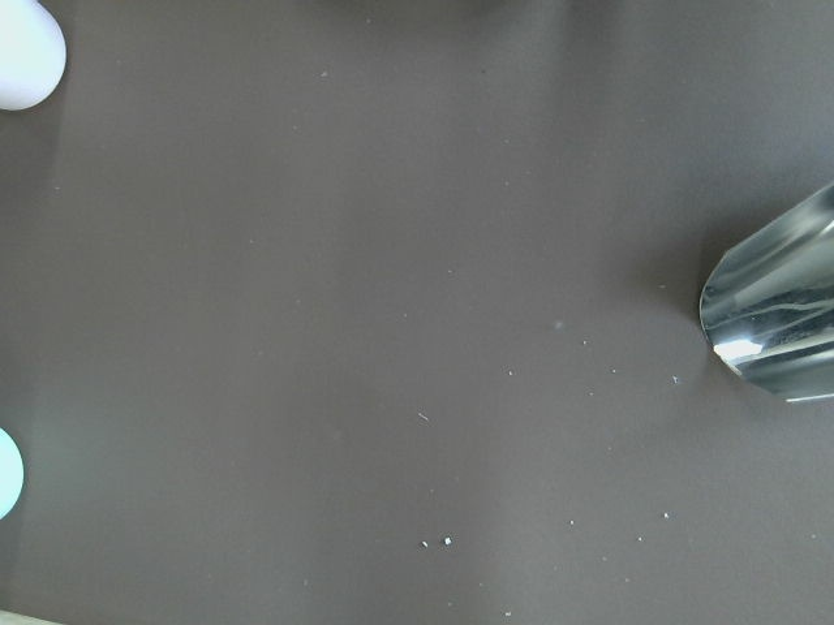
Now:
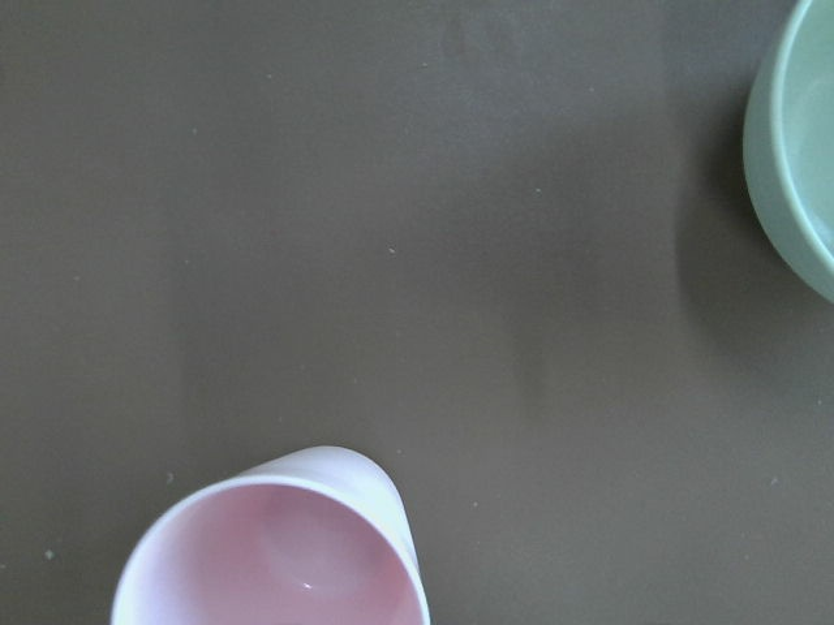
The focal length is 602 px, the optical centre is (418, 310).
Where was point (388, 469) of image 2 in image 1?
[66, 30]
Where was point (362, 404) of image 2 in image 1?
out of view
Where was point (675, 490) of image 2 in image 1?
[252, 70]
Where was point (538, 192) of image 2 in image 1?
out of view
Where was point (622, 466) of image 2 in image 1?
[219, 48]
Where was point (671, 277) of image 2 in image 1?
out of view
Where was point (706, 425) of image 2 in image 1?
[283, 26]
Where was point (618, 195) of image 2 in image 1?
out of view
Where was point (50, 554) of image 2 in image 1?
out of view
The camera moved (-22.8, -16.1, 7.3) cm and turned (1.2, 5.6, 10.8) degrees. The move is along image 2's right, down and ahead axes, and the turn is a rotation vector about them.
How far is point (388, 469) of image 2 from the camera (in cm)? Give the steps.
Match in image 1: (66, 30)
Lens distortion: small
With the camera's turn undone = (66, 30) rotated by (-1.2, -5.6, -10.8) degrees = (-64, 107)
Shift in x = -64 - 388 = -452 px
Pixels from centre = -64 - 418 = -482 px
Depth = (focal length * move right - pixels from centre * move ahead) / shift = (602 * (-22.8) - (-482) * 7.3) / (-452) = (-13725.6 - (-3518.6)) / (-452) = -10207 / (-452) = 22.6 cm
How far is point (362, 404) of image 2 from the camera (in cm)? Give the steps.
Match in image 1: out of view, so can't triangulate
Estimated depth ~ 22.5 cm
